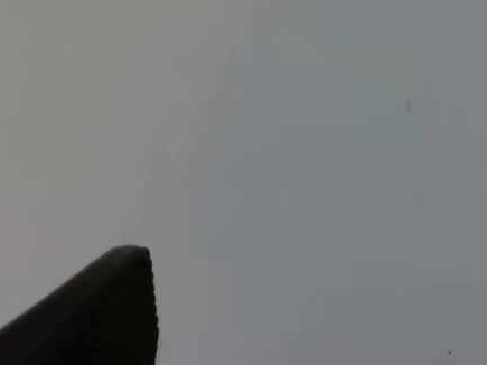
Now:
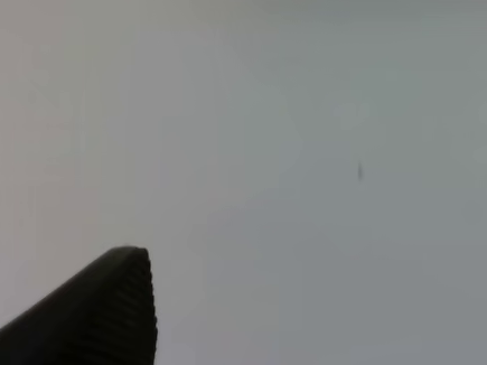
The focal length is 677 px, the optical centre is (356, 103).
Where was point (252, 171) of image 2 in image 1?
[311, 100]
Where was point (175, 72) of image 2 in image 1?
[235, 3]
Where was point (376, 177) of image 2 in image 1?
[429, 106]
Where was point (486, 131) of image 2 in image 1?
out of view
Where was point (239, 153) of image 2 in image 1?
[298, 83]
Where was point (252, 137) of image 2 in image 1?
[310, 67]
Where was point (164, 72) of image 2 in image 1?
[224, 3]
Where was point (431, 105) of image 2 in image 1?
[483, 35]
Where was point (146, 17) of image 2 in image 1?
out of view
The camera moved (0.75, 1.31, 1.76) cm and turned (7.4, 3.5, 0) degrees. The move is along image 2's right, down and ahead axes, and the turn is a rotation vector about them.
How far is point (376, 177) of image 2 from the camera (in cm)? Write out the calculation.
Same point in image 1: (429, 106)
Lens distortion: small
Corrected for the turn = (429, 106) rotated by (-7.4, -3.5, 0) degrees = (388, 194)
Disparity in y = 194 − 177 = 17 px
Pixels from centre = 194 − 103 = 91 px
Depth = (focal length × move down − pixels from centre × move ahead) / disparity = (677 × 1.31 − 91 × 1.76) / 17 = (886.87 − 160.16) / 17 = 726.71 / 17 = 42.7 cm
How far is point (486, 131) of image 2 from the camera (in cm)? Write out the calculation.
Same point in image 1: out of view, so can't triangulate
Depth by eye ≈ 44.6 cm
